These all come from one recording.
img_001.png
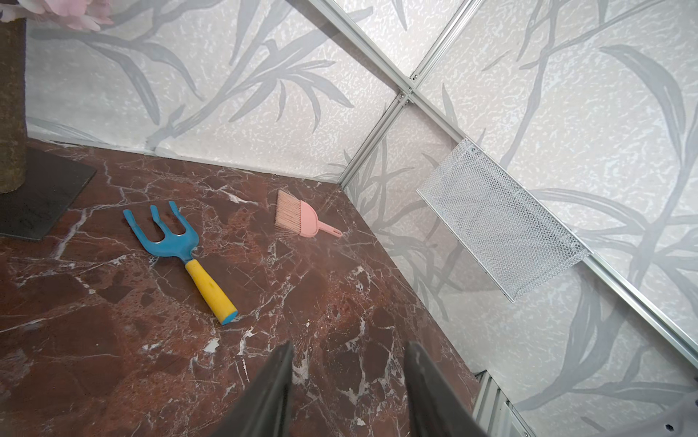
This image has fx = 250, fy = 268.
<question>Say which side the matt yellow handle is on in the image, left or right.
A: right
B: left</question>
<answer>B</answer>
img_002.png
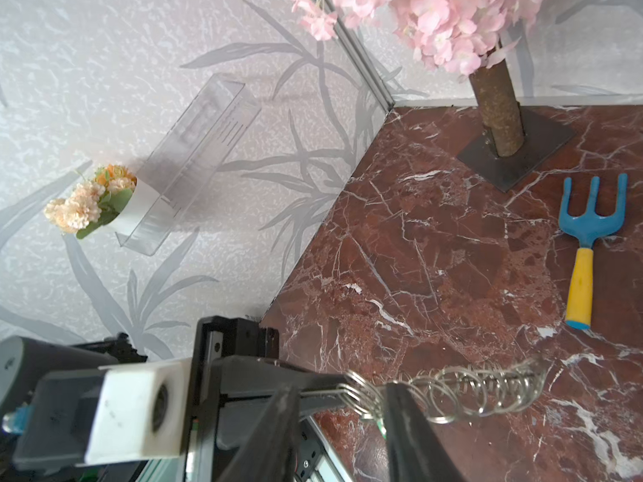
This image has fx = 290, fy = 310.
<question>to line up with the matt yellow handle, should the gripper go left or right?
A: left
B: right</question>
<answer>B</answer>
